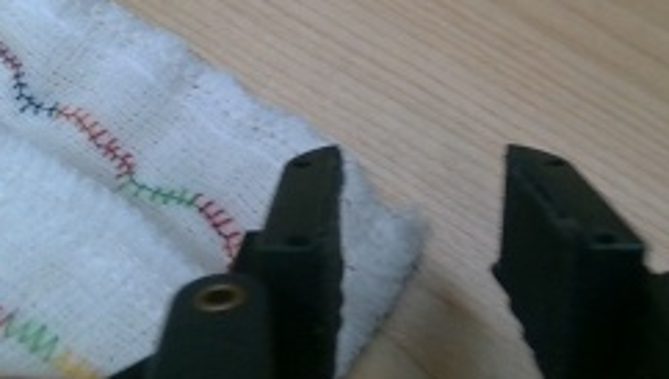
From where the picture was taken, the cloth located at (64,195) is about 9cm away.
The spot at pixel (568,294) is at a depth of 7cm.
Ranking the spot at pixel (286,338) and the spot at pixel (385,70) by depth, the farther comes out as the spot at pixel (385,70).
